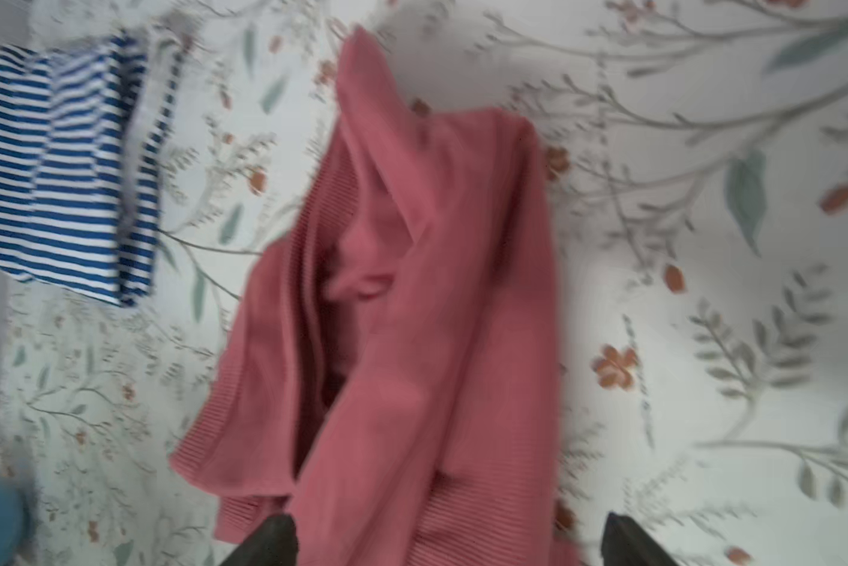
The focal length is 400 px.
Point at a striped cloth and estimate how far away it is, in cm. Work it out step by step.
Position in the image: (56, 212)
Endpoints: (45, 281), (94, 42)
Apparent span = √((94 − 45)² + (281 − 42)²) = 244 px
Real span ≈ 17.3 cm
Depth = focal length × real span ÷ apparent span = 400 × 17.3 ÷ 244 = 28.4 cm
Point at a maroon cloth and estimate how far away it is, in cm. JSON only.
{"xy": [376, 422], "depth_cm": 14.3}
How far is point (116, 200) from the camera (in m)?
0.286
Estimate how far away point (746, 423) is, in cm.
13.8
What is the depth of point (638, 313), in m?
0.154
